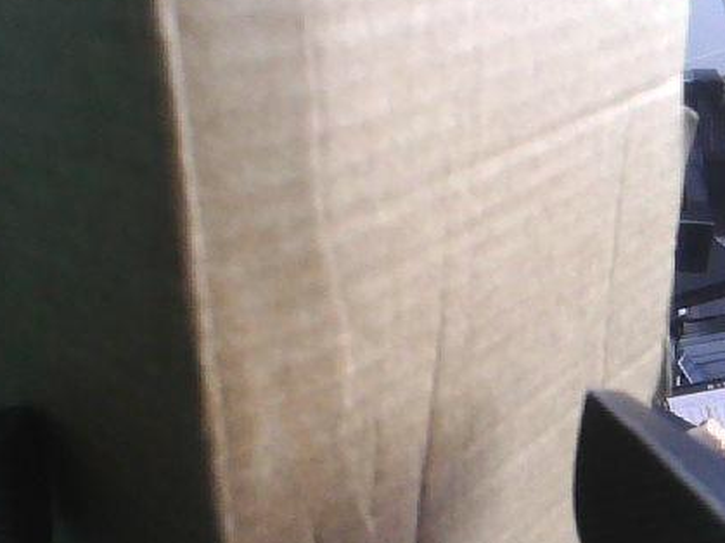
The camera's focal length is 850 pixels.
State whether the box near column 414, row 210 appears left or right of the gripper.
To grasp the box near column 414, row 210, the jaws have to slide right.
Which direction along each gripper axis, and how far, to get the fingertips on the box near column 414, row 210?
The fingertips will meet the box near column 414, row 210 after a gripper-frame move of 1.3 cm right, 3.5 cm up and 0.6 cm forward.
